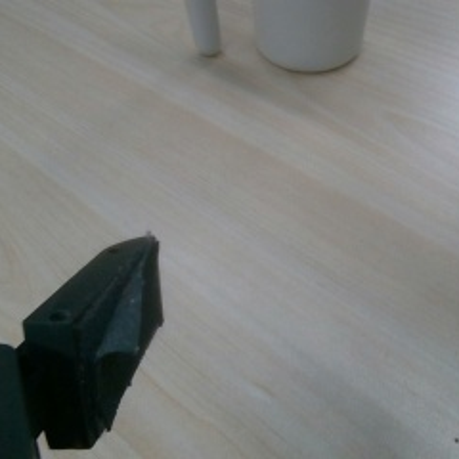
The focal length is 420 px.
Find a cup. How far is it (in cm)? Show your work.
Location: (310, 31)
Edge pixels: (255, 36), (362, 36)
Apparent size = 362 − 255 = 107 px
Physical size ≈ 6.5 cm
Depth = focal length × physical size / apparent size = 420 × 6.5 / 107 = 25.5 cm
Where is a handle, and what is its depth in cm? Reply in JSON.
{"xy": [203, 29], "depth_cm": 25.7}
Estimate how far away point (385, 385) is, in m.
0.154
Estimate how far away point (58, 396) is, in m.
0.066
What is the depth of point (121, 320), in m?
0.076
